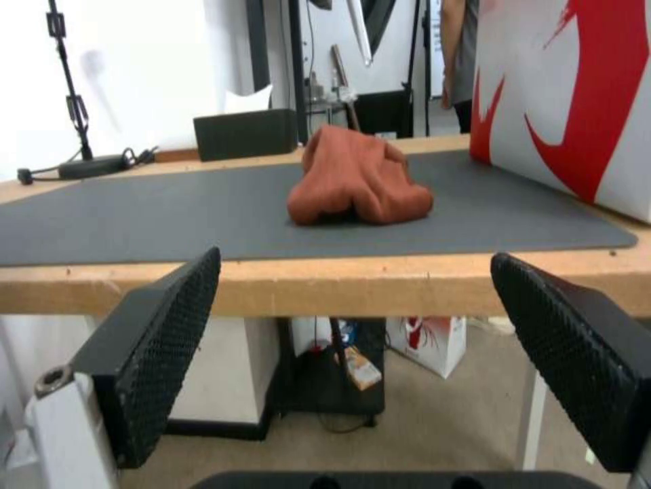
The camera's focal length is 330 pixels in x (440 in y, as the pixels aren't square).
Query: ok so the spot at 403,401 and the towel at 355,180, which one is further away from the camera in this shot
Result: I think the spot at 403,401.
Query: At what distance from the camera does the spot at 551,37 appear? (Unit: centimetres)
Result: I'd estimate 29.8 centimetres.
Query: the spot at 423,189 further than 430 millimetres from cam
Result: no
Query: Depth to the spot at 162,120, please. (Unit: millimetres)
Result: The depth is 938 millimetres.
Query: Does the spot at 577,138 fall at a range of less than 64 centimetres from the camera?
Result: yes
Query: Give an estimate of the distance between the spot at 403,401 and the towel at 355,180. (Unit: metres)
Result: Just about 1.126 metres.
